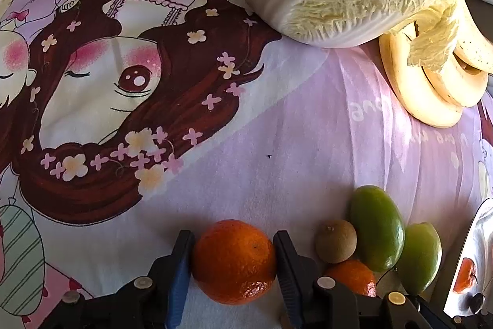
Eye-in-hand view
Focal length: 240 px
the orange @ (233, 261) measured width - 4 cm
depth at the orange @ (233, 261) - 10 cm
